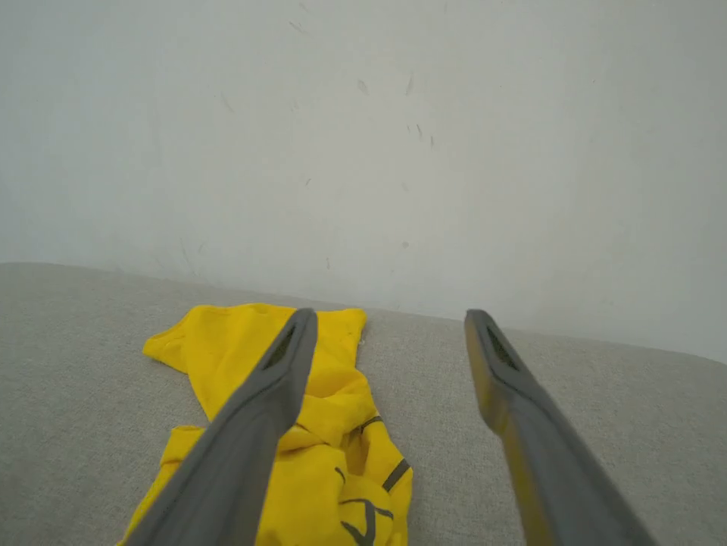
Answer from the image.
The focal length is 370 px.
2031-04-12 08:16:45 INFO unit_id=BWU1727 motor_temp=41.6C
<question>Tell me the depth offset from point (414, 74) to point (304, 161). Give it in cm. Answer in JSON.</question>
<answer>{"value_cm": 8}</answer>
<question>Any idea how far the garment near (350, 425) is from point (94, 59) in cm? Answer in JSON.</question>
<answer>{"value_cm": 68}</answer>
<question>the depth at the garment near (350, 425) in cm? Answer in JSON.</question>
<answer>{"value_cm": 23}</answer>
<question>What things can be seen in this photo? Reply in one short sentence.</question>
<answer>A crumpled yellow cloth with black markings, a grey surface, a pale wall and two gripper fingers are in view.</answer>
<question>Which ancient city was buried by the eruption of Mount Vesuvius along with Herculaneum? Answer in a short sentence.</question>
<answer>Pompeii was buried by the eruption in AD 79.</answer>
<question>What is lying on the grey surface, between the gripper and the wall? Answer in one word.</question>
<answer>Cloth</answer>
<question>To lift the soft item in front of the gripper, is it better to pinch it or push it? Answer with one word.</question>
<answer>Pinch</answer>
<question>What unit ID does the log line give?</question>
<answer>The unit ID is BWU1727.</answer>
